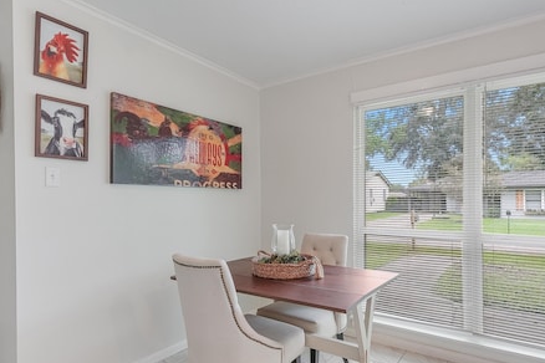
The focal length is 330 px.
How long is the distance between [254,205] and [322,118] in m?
1.14

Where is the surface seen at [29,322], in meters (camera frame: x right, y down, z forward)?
(-1.34, 0.79, 1.93)

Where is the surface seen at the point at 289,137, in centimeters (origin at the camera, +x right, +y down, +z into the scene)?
(18, -44, 337)

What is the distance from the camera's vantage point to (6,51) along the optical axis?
2.01 meters

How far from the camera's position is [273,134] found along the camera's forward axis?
11.5ft

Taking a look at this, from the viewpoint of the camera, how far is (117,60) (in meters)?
2.42

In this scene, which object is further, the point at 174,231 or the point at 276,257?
the point at 174,231

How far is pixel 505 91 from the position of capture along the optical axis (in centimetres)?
230

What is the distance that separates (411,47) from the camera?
264 cm

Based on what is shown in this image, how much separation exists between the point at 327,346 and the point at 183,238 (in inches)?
59.2

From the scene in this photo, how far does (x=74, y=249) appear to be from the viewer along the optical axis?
83.7 inches

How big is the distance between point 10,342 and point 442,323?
284cm

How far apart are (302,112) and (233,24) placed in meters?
1.13

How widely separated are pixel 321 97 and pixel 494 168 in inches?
62.5

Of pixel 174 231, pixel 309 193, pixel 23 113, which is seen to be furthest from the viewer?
pixel 309 193

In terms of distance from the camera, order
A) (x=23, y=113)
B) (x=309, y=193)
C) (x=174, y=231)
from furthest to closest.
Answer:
(x=309, y=193) → (x=174, y=231) → (x=23, y=113)

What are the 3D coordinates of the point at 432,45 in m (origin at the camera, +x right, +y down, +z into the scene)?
(1.26, -1.06, 2.56)

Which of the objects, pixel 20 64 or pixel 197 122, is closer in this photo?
pixel 20 64

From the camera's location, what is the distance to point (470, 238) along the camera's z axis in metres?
2.38

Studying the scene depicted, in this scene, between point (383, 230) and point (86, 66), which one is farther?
point (383, 230)

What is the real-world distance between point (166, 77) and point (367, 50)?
164cm

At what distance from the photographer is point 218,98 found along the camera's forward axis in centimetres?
317

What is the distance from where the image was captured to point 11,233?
1.93 meters
